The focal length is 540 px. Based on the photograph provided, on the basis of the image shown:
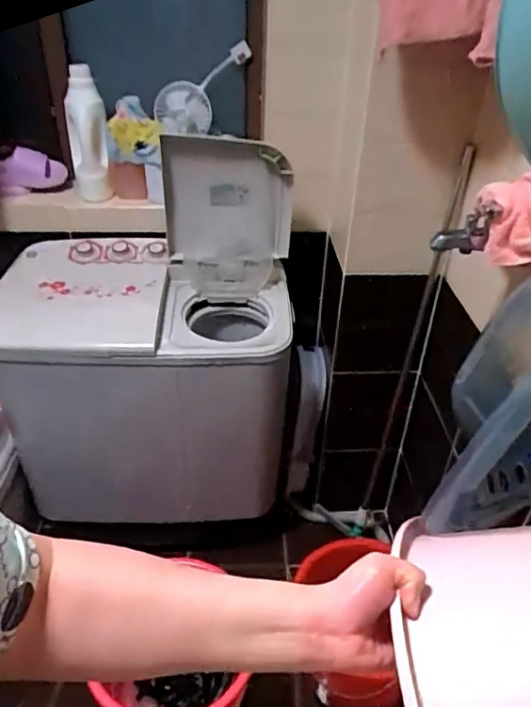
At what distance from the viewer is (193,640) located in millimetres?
393

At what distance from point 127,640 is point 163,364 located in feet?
2.964

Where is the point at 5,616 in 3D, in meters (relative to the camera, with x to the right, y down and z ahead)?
(-0.169, 0.171, 0.352)

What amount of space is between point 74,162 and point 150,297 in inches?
19.77

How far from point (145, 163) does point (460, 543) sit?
1.319 m

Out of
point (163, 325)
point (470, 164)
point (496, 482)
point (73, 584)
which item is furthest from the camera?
point (163, 325)

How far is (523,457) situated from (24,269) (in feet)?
4.251

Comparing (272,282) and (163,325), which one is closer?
(163,325)

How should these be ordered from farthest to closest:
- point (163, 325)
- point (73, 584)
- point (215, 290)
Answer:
point (215, 290) → point (163, 325) → point (73, 584)

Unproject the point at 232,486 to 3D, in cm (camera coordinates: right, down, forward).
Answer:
(-10.4, 41.5, 168.7)

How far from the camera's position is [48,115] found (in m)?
1.504

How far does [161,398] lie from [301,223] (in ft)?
2.425

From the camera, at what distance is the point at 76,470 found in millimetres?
1472

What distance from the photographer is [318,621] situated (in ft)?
1.298

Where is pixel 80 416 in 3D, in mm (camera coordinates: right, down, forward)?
(-470, 161, 1376)

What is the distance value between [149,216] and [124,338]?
0.466 meters

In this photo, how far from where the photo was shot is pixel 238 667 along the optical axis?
0.398 m

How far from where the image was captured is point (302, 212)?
166.2cm

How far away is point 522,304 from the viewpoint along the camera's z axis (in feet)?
1.688

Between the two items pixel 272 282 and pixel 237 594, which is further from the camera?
pixel 272 282

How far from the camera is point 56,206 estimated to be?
1.575 meters

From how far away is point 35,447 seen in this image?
1.440 m
